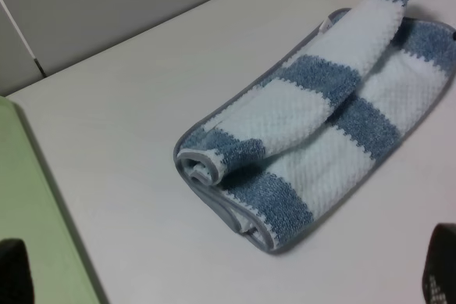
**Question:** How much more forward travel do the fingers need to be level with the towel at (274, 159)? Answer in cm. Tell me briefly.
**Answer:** The along-axis distance from the fingertips to the towel at (274, 159) works out to 31 cm.

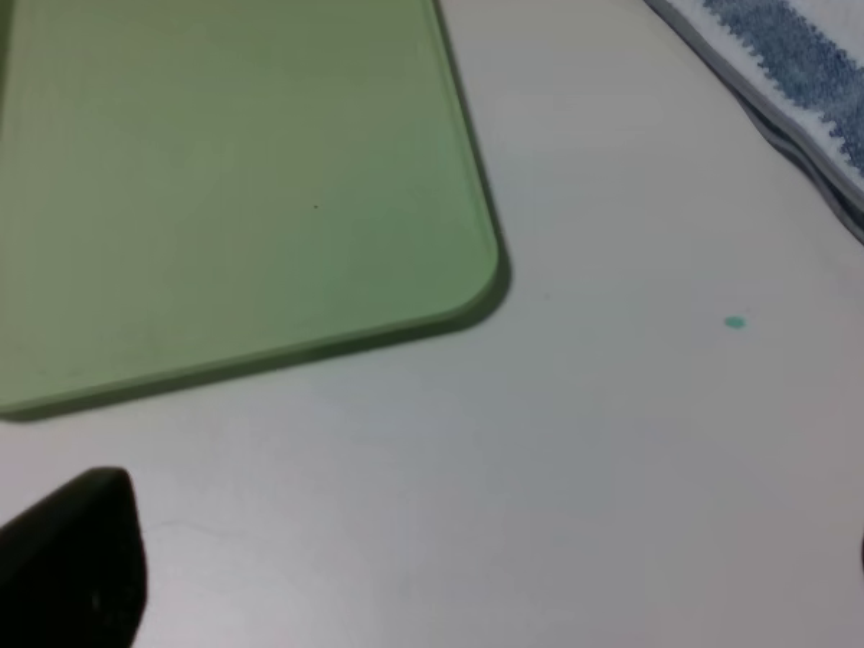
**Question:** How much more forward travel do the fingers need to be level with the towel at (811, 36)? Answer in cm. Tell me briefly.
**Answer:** The along-axis distance from the fingertips to the towel at (811, 36) works out to 40 cm.

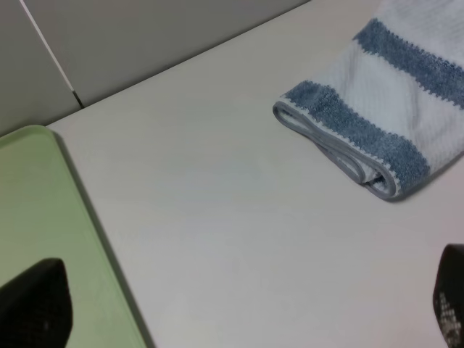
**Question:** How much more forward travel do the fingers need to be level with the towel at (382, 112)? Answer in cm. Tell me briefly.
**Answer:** The along-axis distance from the fingertips to the towel at (382, 112) works out to 37 cm.

